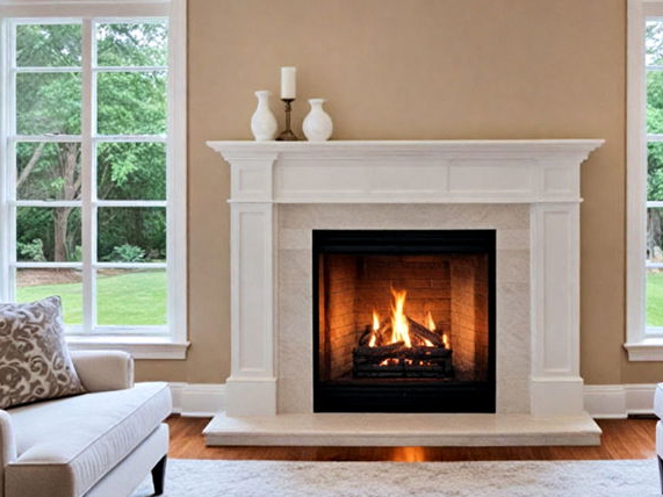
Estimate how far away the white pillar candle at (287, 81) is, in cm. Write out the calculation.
Opposite edges: (288, 66), (288, 100)
Real size: about 18.0 cm
Size in the image = 100 - 66 = 34 px
Focal length: about 790 px
Depth = focal length * real size / size in the image = 790 * 18.0 / 34 = 418.2 cm
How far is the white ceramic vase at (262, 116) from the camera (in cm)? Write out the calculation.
Opposite edges: (259, 91), (265, 141)
Real size: about 27.2 cm
Size in the image = sqrt((265 - 259)^2 + (141 - 91)^2) = 50 px
Depth = focal length * real size / size in the image = 790 * 27.2 / 50 = 429.8 cm
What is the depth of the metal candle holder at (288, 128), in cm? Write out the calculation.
Opposite edges: (287, 98), (287, 141)
Real size: about 23.2 cm
Size in the image = 141 - 98 = 43 px
Depth = focal length * real size / size in the image = 790 * 23.2 / 43 = 426.2 cm
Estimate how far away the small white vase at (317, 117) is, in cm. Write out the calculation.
Opposite edges: (317, 98), (317, 142)
Real size: about 23.7 cm
Size in the image = 142 - 98 = 44 px
Depth = focal length * real size / size in the image = 790 * 23.7 / 44 = 425.5 cm
